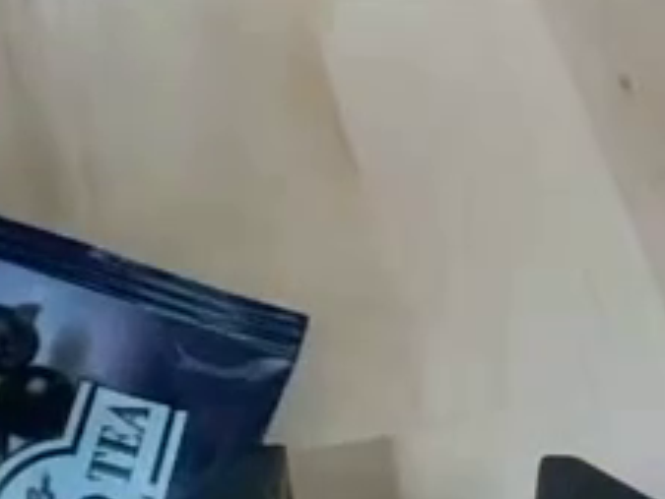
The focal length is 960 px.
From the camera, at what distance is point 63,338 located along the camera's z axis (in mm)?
107

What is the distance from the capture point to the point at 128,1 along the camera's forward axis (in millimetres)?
146

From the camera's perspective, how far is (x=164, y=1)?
146 mm

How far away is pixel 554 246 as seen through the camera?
0.153 m

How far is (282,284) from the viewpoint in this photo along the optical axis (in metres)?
0.127

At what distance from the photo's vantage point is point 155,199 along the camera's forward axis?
12.9 cm
